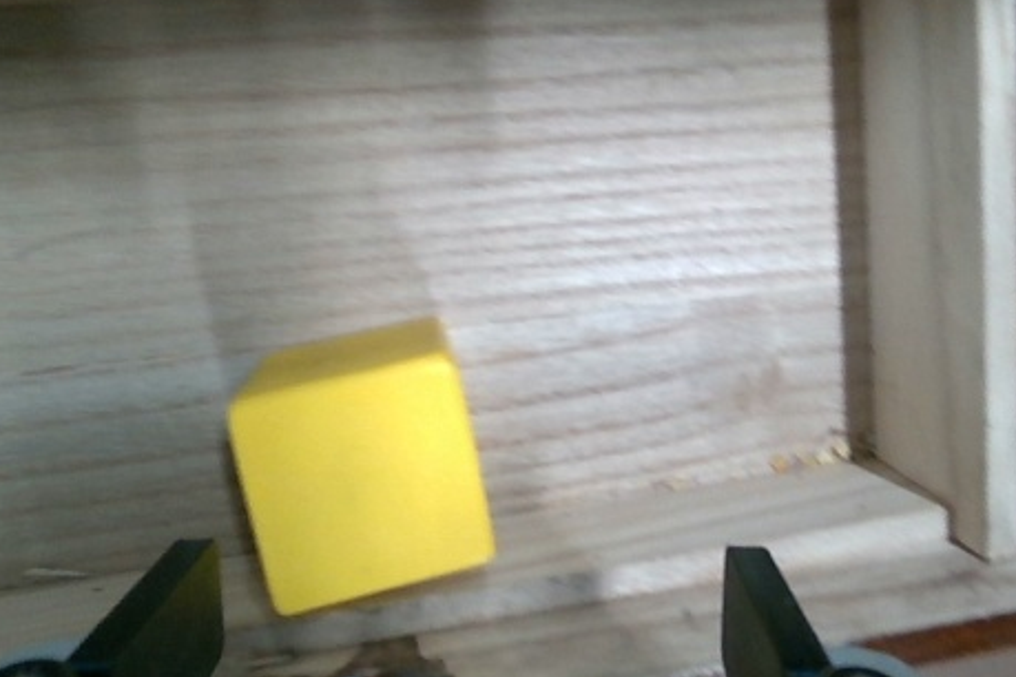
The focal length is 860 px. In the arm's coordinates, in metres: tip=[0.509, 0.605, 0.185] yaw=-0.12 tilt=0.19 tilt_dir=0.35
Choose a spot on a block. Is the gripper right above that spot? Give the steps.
Block: pixel (359, 463)
Where the gripper would land: (467, 522)
Offset right in the picture: about -0.024 m
Offset up in the picture: about 0.014 m
Picture right, in the arm's axes = (cos(yaw), sin(yaw)) = (cos(-0.12), sin(-0.12)) = (0.993, -0.120)
Picture up, in the arm's axes = (-sin(yaw), cos(yaw)) = (0.120, 0.993)
Move = offset right * picture right + offset up * picture up = -0.024 * (0.993, -0.120) + 0.014 * (0.120, 0.993) = (-0.022, 0.017) m
New position = tip + move = (0.509, 0.605) + (-0.022, 0.017) = (0.487, 0.622) m
Length of the move = sqrt((-0.022)^2 + 0.017^2) = 0.028 m
Lined up (within 0.02 m)? 0.028 >= 0.02, so no
